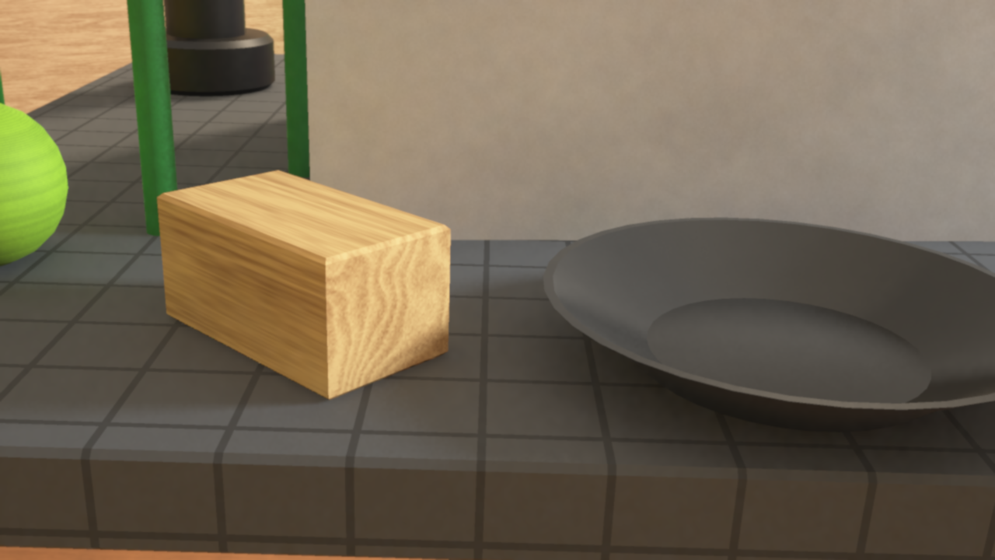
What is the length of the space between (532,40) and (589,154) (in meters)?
0.051

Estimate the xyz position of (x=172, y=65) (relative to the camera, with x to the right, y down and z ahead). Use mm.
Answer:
(-208, -137, 674)

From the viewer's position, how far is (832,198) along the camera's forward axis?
0.437m

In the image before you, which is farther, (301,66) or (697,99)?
(301,66)

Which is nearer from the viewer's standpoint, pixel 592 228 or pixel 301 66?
pixel 592 228

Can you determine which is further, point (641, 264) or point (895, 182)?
point (895, 182)

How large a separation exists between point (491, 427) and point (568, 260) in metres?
0.081

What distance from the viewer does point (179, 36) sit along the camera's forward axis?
27.02 inches

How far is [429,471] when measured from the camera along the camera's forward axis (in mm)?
264

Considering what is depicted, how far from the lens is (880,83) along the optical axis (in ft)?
1.382

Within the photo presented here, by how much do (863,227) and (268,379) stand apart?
10.45 inches

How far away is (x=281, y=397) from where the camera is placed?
0.293 meters

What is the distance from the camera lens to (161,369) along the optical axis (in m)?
0.307

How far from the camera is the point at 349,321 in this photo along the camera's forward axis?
28.8 cm

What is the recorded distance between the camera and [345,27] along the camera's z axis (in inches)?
15.50

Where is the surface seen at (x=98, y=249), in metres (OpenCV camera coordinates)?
(-0.153, -0.012, 0.402)

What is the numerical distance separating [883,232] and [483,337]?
0.666 ft

